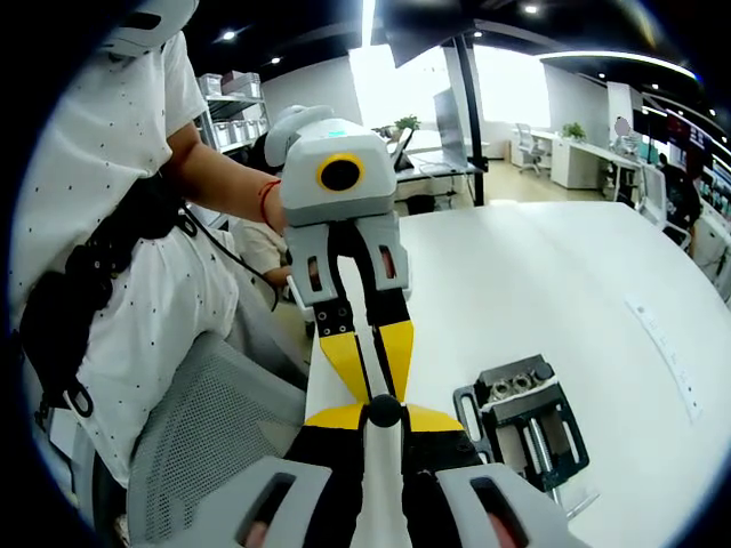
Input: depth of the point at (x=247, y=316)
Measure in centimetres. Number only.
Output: 30
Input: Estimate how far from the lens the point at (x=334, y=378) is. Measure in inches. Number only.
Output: 12
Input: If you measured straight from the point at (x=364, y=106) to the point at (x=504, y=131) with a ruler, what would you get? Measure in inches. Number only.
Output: 105
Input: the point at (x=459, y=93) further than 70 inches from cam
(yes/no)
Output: Yes
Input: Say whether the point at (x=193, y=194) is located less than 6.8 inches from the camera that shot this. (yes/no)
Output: No
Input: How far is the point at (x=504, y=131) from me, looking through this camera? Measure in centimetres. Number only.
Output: 348
